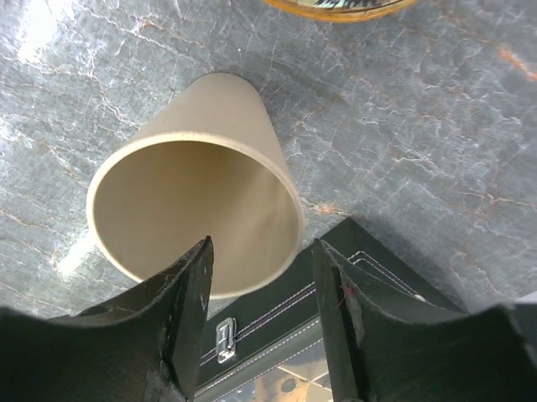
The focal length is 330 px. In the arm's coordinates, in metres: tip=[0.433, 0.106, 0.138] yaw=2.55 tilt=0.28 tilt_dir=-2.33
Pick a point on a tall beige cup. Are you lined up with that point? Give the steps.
Tall beige cup: at (202, 172)
Where the gripper would land: (256, 139)
Error right in the picture ≈ -0.038 m
Error up in the picture ≈ -0.008 m
Picture right, in the arm's axes = (cos(yaw), sin(yaw)) = (cos(2.55), sin(2.55)) = (-0.830, 0.558)
Picture up, in the arm's axes = (-sin(yaw), cos(yaw)) = (-0.558, -0.830)
Move = error right × picture right + error up × picture up = -0.038 × (-0.830, 0.558) + (-0.008) × (-0.558, -0.830) = (0.036, -0.015) m
Goal = tip + move = (0.433, 0.106) + (0.036, -0.015) = (0.469, 0.091) m
Length of the move = √(0.036² + (-0.015)²) = 0.039 m
Lined up (within 0.02 m)? 0.039 ≥ 0.02, so no
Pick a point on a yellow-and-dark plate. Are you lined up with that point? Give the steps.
Yellow-and-dark plate: at (341, 14)
Where the gripper would land: (256, 139)
Error right in the picture ≈ 0.047 m
Error up in the picture ≈ 0.086 m
Picture right, in the arm's axes = (cos(yaw), sin(yaw)) = (cos(2.55), sin(2.55)) = (-0.830, 0.558)
Picture up, in the arm's axes = (-sin(yaw), cos(yaw)) = (-0.558, -0.830)
Move = error right × picture right + error up × picture up = 0.047 × (-0.830, 0.558) + 0.086 × (-0.558, -0.830) = (-0.087, -0.045) m
Goal = tip + move = (0.433, 0.106) + (-0.087, -0.045) = (0.346, 0.061) m
Length of the move = √((-0.087)² + (-0.045)²) = 0.098 m
Lined up (within 0.02 m)? 0.098 ≥ 0.02, so no
